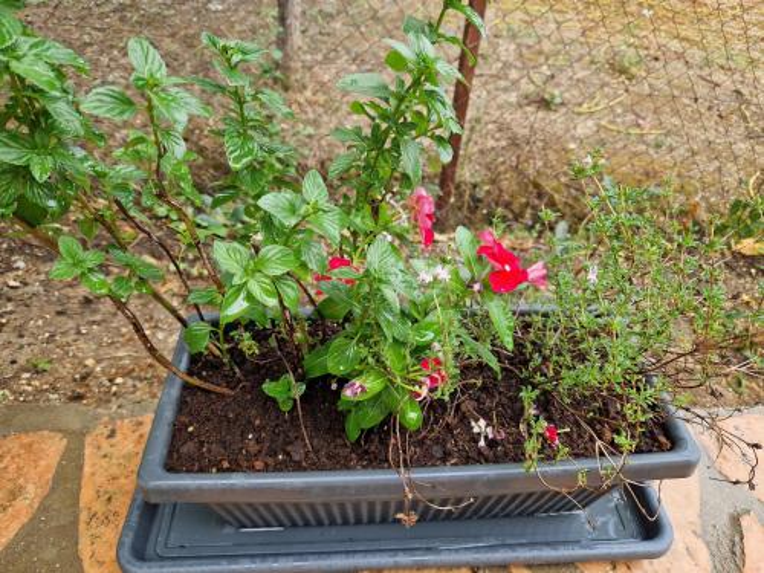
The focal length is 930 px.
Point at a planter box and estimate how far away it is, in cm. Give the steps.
Position in the image: (385, 485)
Edge pixels: (138, 480), (692, 471)
Size in the image = √((692 - 138)² + (480 - 471)²) = 554 px
Physical size ≈ 54.8 cm
Depth = focal length × physical size / size in the image = 930 × 54.8 / 554 = 92.0 cm
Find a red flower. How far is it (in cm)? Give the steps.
Position in the image: (508, 266)
Edge pixels: (479, 236), (544, 288)
Size in the image = √((544 - 479)² + (288 - 236)²) = 83 px
Physical size ≈ 7.7 cm
Depth = focal length × physical size / size in the image = 930 × 7.7 / 83 = 86.3 cm
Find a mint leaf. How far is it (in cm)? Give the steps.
Position in the image: (109, 103)
Edge pixels: (84, 100), (136, 107)
Size in the image = √((136 - 84)² + (107 - 100)²) = 52 px
Physical size ≈ 4.4 cm
Depth = focal length × physical size / size in the image = 930 × 4.4 / 52 = 78.7 cm
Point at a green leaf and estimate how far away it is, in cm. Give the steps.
Position in the image: (52, 52)
Edge pixels: (22, 43), (87, 66)
Size in the image = √((87 - 22)² + (66 - 43)²) = 69 px
Physical size ≈ 5.6 cm
Depth = focal length × physical size / size in the image = 930 × 5.6 / 69 = 75.5 cm
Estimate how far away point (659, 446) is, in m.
0.958
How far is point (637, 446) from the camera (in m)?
0.956
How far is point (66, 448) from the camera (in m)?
1.158
